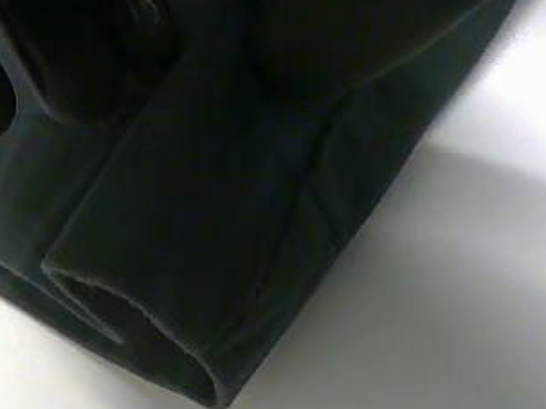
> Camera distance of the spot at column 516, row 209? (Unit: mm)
Approximately 151 millimeters
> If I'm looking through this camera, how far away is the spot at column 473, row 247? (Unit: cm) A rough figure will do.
Approximately 15 centimeters
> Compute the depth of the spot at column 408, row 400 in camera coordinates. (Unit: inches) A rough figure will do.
Approximately 5 inches
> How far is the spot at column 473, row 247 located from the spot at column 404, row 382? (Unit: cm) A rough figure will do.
Approximately 3 centimeters
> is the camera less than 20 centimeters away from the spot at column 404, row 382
Yes
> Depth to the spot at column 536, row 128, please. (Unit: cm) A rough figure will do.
Approximately 16 centimeters
